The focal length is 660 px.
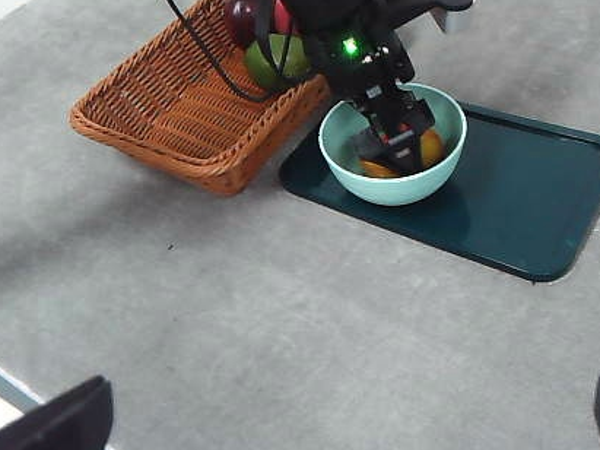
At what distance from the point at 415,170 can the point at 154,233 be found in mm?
235

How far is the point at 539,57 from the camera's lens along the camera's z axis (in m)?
0.647

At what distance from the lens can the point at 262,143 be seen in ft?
1.886

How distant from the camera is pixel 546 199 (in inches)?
20.56

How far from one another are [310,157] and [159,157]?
0.135m

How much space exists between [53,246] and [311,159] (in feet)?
0.791

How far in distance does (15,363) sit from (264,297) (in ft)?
0.643

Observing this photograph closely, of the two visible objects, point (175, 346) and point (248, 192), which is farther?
point (248, 192)

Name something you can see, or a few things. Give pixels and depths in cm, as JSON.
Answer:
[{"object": "bowl", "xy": [403, 190], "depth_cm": 51.0}]

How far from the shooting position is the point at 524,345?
44.6cm

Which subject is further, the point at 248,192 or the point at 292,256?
the point at 248,192

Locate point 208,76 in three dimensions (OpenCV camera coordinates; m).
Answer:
(-0.097, -0.158, 0.714)

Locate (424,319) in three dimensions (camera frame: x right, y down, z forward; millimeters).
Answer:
(91, 69, 477)

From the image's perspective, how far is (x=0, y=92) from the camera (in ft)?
2.571

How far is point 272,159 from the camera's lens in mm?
623

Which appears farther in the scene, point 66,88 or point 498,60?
point 66,88

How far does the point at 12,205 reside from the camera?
0.651 meters

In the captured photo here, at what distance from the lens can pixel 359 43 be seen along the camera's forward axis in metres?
0.449
